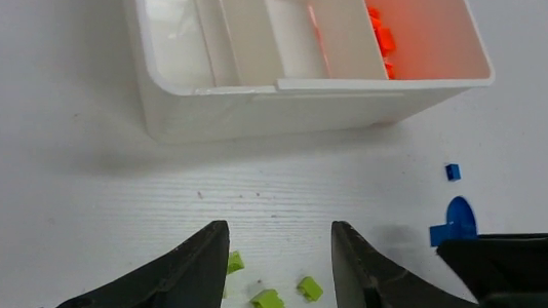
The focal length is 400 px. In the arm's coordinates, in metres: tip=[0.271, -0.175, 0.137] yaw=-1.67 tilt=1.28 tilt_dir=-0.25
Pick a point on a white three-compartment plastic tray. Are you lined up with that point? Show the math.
White three-compartment plastic tray: at (278, 113)
Going straight down, the gripper lands at: (199, 273)
Error right in the image ≈ 0.028 m
Error up in the image ≈ 0.093 m
Image right, in the arm's axes = (cos(yaw), sin(yaw)) = (cos(-1.67), sin(-1.67)) = (-0.099, -0.995)
Image up, in the arm's axes = (-sin(yaw), cos(yaw)) = (0.995, -0.099)
Move = error right * image right + error up * image up = 0.028 * (-0.099, -0.995) + 0.093 * (0.995, -0.099) = (0.090, -0.037) m
Goal = tip + move = (0.271, -0.175) + (0.090, -0.037) = (0.361, -0.212) m
Distance to move = sqrt(0.090^2 + (-0.037)^2) = 0.097 m
Lined up (within 0.02 m)? 0.097 >= 0.02, so no
